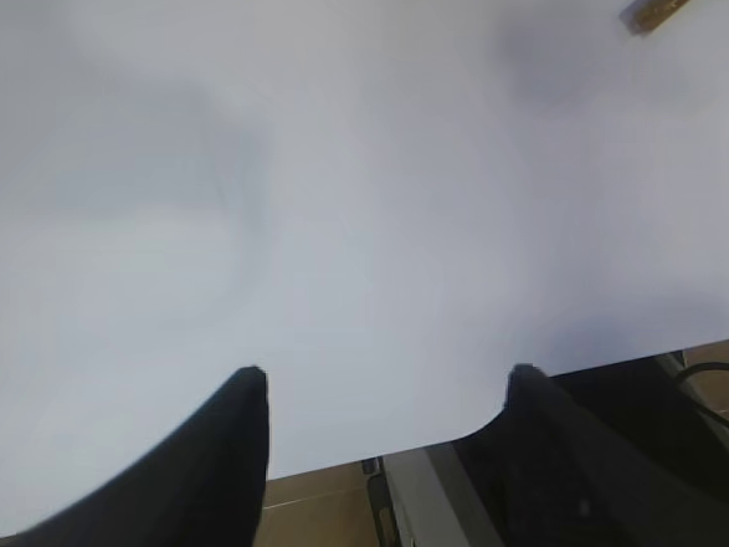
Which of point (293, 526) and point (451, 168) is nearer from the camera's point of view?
point (451, 168)

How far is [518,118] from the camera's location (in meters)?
0.320

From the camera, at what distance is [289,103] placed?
1.020 ft

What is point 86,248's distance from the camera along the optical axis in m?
0.315

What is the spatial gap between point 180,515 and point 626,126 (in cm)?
31.8

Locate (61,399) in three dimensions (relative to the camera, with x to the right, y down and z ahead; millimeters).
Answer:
(-157, 65, 326)

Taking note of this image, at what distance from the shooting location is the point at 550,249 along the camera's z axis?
332 mm

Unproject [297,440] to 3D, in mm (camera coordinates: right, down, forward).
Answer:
(-36, 91, 338)

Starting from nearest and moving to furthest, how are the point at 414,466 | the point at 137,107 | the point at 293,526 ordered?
the point at 137,107 → the point at 414,466 → the point at 293,526

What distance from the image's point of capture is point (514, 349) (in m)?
0.339

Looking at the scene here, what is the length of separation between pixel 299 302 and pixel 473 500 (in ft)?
1.407

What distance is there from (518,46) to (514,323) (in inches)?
5.81

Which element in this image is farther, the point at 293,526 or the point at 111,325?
the point at 293,526

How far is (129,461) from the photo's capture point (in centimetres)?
33.4

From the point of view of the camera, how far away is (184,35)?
302 mm

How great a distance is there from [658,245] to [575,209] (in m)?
0.052

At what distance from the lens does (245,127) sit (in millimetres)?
311

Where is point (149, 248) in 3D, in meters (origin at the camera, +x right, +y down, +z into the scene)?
(-0.111, -0.013, 0.317)

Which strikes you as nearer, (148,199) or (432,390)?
(148,199)

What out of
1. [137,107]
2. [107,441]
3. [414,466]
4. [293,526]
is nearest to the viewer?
[137,107]

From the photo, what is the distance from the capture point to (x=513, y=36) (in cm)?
31.3

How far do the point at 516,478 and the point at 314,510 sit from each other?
1.344 m

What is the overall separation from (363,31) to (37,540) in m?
0.287
